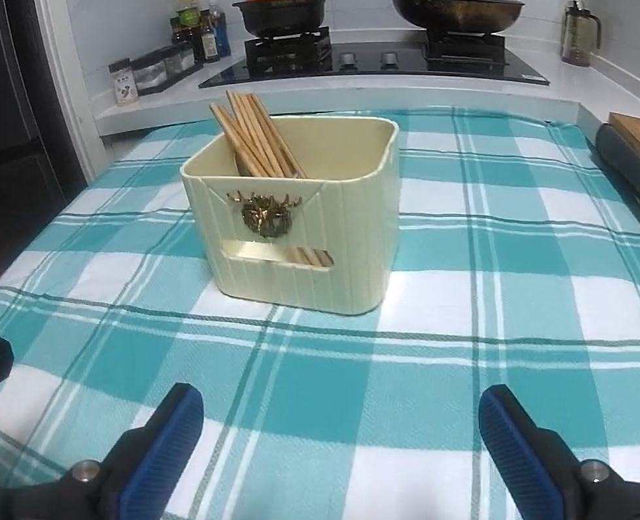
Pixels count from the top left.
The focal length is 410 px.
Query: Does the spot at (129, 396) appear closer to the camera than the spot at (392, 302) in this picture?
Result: Yep.
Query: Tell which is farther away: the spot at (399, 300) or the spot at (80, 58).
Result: The spot at (80, 58).
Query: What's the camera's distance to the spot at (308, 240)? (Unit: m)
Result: 0.292 m.
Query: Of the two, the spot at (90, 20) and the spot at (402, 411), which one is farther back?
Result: The spot at (90, 20).
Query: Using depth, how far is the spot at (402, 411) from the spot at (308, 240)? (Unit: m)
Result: 0.137 m.
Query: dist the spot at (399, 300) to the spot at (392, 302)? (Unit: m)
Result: 0.007 m.
